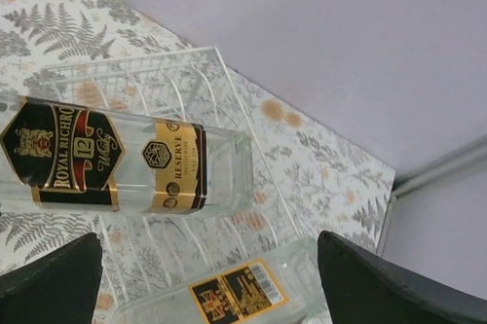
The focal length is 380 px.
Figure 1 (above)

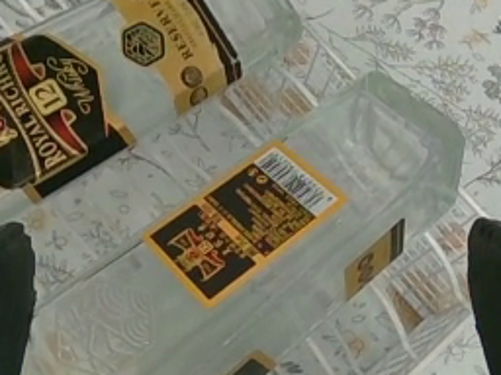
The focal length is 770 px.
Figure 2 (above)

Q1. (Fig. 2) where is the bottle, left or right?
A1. Left

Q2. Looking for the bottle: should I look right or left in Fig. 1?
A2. Left

